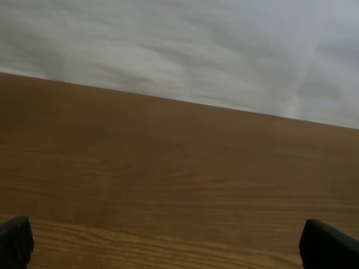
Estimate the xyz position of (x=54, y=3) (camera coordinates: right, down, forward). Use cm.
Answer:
(-25.3, -26.3, 54.2)

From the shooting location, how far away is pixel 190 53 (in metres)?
0.598

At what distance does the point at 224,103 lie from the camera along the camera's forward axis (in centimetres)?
65.4

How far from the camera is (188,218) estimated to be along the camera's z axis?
1.103 feet

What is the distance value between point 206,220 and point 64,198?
0.171 m

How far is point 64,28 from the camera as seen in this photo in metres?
0.566

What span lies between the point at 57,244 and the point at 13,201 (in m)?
0.083

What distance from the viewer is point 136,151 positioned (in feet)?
1.444

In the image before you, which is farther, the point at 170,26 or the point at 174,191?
the point at 170,26

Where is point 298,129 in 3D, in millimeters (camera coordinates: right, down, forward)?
(253, -9, 613)

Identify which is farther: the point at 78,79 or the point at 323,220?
the point at 78,79

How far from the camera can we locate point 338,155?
544mm

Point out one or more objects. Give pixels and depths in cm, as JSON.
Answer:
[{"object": "white wall", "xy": [168, 29], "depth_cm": 57.2}]

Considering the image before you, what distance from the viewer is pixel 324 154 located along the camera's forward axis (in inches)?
21.16

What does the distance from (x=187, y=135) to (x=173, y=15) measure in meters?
0.246

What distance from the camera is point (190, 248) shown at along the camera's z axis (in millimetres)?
300

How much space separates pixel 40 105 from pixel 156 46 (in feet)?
0.870

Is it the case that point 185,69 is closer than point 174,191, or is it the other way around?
point 174,191
